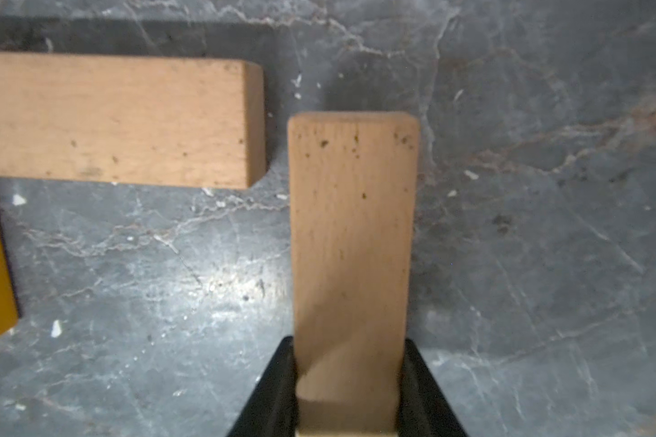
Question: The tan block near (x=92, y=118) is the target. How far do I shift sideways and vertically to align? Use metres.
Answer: 0.067 meters to the left / 0.066 meters up

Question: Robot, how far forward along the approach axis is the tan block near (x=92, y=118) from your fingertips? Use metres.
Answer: about 0.013 meters

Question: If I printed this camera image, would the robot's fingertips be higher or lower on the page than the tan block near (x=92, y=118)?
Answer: lower

